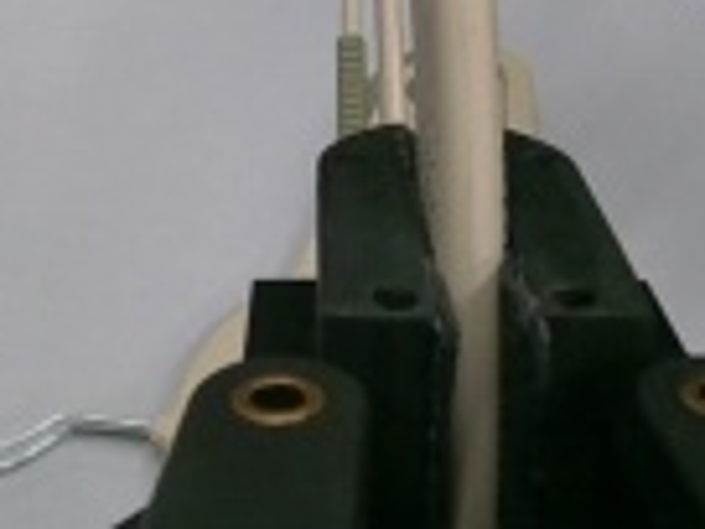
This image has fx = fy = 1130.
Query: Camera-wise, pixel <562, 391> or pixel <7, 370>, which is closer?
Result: pixel <562, 391>
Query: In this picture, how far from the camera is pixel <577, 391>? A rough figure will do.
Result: approx. 0.08 m
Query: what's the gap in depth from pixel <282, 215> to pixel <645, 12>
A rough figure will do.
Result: approx. 0.13 m
